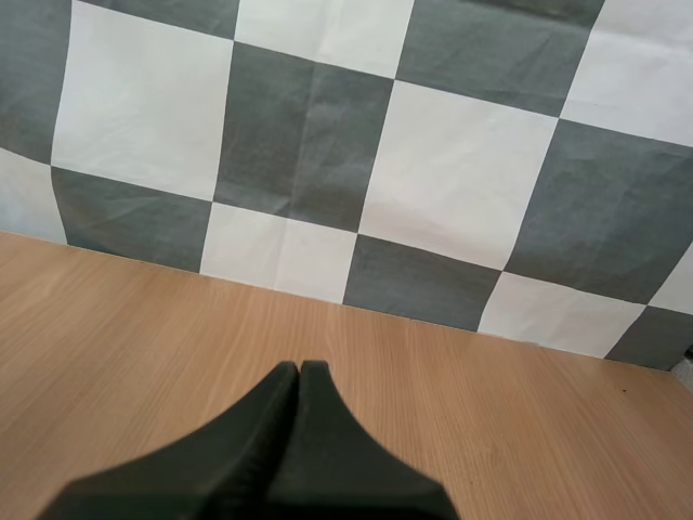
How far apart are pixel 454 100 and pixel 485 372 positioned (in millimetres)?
264

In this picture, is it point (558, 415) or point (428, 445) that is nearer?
point (428, 445)

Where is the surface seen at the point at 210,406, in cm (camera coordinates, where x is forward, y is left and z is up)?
(30.0, 10.0, -10.2)

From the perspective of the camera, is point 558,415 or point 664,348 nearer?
point 558,415

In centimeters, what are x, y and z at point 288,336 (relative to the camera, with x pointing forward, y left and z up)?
(39.1, 5.6, -6.7)

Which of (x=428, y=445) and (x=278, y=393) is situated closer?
(x=278, y=393)

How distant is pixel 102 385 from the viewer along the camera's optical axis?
294 mm

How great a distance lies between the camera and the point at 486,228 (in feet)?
1.40

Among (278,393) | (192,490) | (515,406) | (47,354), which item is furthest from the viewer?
(515,406)

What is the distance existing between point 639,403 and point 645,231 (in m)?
0.17

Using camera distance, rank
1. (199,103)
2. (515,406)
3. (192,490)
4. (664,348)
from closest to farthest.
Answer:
(192,490)
(515,406)
(199,103)
(664,348)

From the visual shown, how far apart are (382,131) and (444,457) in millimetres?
293

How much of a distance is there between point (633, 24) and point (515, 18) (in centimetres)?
9.7

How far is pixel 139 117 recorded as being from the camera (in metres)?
0.41

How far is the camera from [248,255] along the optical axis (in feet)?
1.48

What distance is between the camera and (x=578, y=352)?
0.48m

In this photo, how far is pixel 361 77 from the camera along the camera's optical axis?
1.301 ft

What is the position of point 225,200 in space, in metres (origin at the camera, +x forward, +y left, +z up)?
(0.438, 0.129, 0.066)

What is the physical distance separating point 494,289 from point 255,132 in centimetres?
29.8

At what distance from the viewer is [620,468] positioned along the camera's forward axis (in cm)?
33.9

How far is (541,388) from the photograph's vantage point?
0.41 meters

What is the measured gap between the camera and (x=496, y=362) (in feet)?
1.41

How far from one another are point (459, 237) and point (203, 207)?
0.27 metres
